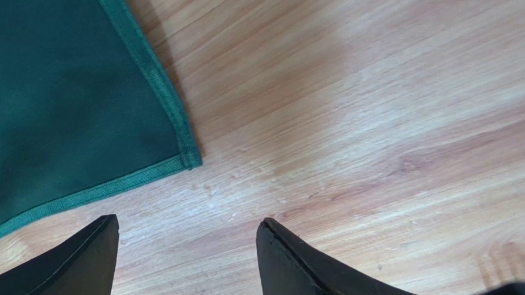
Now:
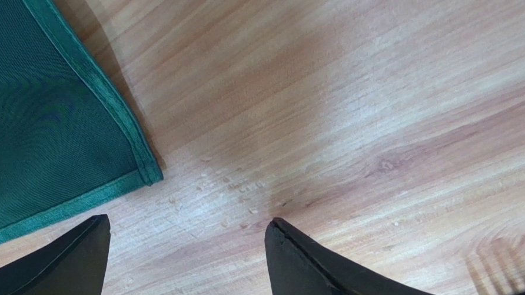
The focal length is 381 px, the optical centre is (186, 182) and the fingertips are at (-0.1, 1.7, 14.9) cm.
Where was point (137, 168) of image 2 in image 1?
[179, 154]
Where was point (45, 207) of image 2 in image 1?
[90, 185]
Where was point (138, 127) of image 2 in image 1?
[184, 116]
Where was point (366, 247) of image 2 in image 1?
[384, 242]
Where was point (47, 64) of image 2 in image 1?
[112, 53]
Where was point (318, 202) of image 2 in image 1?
[342, 196]
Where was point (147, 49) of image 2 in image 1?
[200, 45]
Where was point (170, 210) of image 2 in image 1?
[205, 195]
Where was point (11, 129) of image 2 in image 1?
[71, 110]
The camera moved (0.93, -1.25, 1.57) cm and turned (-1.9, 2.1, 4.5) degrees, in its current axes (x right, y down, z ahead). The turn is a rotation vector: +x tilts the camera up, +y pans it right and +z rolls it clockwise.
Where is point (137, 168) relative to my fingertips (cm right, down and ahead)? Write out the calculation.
Same point in image 1: (179, 154)
Lens distortion: small
Without the rotation = (179, 154) rotated by (1.9, -2.1, -4.5) degrees = (162, 142)
Parallax in y = 142 - 168 = -26 px
Pixels from centre = 142 - 182 = -40 px
Depth = (focal length · move down - pixels from centre · move ahead) / parallax = (381 · (-1.25) - (-40) · 1.57) / (-26) = (-476.25 - (-62.8)) / (-26) = -413.45 / (-26) = 15.9 cm
Right of the camera = (x - centre x) · depth / focal length = (137 - 186) · 15.9 / 381 = -2.0 cm
Down from the camera = (y - centre y) · depth / focal length = (168 - 182) · 15.9 / 381 = -0.6 cm
From the fingertips = (right, down, depth) - fingertips = (-2.0, -0.6, 15.9) - (-0.1, 1.7, 14.9) = (-1.9, -2.3, 1.0) cm
Between the fingers? no
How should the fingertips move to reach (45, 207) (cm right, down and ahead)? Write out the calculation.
Same point in image 1: (90, 185)
Lens distortion: small
Without the rotation = (90, 185) rotated by (1.9, -2.1, -4.5) degrees = (75, 180)
Parallax in x = 75 - 45 = 30 px
Pixels from centre = 75 - 186 = -111 px
Depth = (focal length · move right - pixels from centre · move ahead) / parallax = (381 · 0.93 - (-111) · 1.57) / 30 = (354.33 - (-174.27)) / 30 = 528.6 / 30 = 17.6 cm
Right of the camera = (x - centre x) · depth / focal length = (45 - 186) · 17.6 / 381 = -6.5 cm
Down from the camera = (y - centre y) · depth / focal length = (207 - 182) · 17.6 / 381 = 1.2 cm
From the fingertips = (right, down, depth) - fingertips = (-6.5, 1.2, 17.6) - (-0.1, 1.7, 14.9) = (-6.4, -0.5, 2.7) cm
Between the fingers? no
